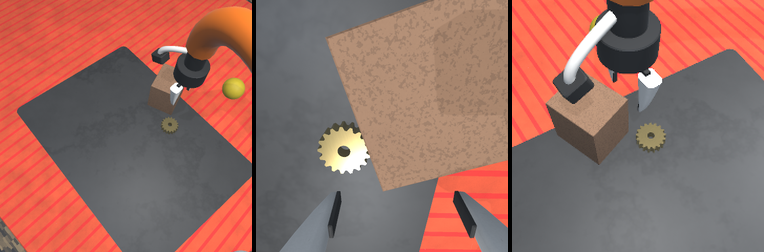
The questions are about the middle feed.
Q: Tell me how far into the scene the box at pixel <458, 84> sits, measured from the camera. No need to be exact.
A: 9 cm
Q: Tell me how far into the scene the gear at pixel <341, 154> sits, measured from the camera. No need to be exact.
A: 20 cm
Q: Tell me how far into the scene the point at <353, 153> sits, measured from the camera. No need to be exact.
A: 19 cm
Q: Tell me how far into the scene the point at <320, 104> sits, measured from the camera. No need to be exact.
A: 19 cm
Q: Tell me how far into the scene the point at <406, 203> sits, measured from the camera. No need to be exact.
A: 24 cm
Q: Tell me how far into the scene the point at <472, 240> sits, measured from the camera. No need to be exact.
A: 26 cm
